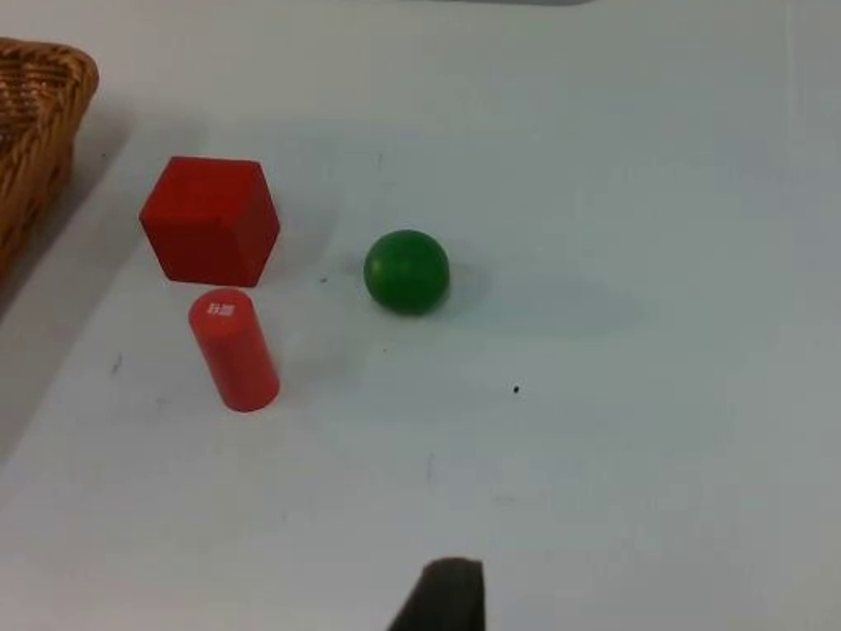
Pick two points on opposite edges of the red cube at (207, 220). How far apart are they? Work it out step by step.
Real size ~ 7.3 cm
Opposite edges: (140, 217), (277, 225)
Size in pixels = sqrt((277 - 140)**2 + (225 - 217)**2) = 137 px
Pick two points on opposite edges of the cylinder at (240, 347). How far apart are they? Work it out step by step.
Real size ~ 2.7 cm
Opposite edges: (206, 360), (263, 340)
Size in pixels = sqrt((263 - 206)**2 + (360 - 340)**2) = 60 px
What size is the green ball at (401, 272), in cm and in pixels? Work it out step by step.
Real size ~ 4.2 cm
Opposite edges: (364, 272), (448, 272)
Size in pixels = 448 - 364 = 84 px
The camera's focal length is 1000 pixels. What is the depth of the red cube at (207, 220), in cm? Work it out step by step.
Distance from the camera = focal length * real size / size in pixels = 1000 * 7.3 / 137 = 53.3 cm
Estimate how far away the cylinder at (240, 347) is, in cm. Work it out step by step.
Distance from the camera = focal length * real size / size in pixels = 1000 * 2.7 / 60 = 45.0 cm
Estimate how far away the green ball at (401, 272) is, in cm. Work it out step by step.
Distance from the camera = focal length * real size / size in pixels = 1000 * 4.2 / 84 = 50.0 cm
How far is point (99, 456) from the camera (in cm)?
47.3
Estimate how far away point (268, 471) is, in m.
0.47
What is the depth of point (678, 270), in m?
0.54
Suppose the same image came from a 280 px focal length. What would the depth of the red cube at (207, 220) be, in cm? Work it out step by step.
Distance from the camera = focal length * real size / size in pixels = 280 * 7.3 / 137 = 14.9 cm
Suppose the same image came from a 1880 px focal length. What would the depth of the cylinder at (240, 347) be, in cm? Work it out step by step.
Distance from the camera = focal length * real size / size in pixels = 1880 * 2.7 / 60 = 84.6 cm
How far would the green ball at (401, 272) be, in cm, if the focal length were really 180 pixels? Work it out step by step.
Distance from the camera = focal length * real size / size in pixels = 180 * 4.2 / 84 = 9.0 cm
